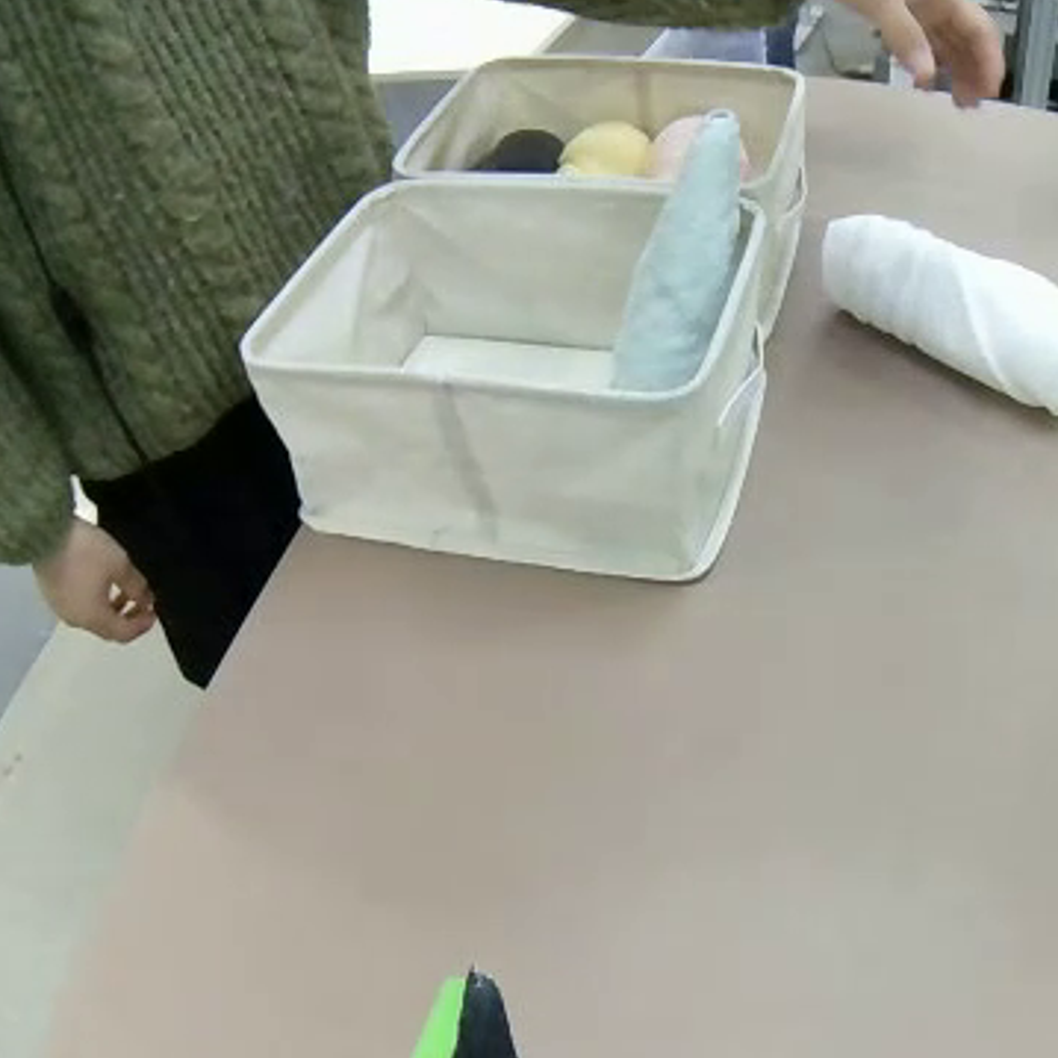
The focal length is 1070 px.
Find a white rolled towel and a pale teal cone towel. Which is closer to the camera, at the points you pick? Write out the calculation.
White rolled towel: at (971, 305), depth ≈ 69.3 cm
Pale teal cone towel: at (685, 249), depth ≈ 59.2 cm
Compare the depths: 59.2 < 69.3
Closer: pale teal cone towel
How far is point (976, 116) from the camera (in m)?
1.01
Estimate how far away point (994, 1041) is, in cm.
47.2
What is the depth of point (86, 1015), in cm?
47.8
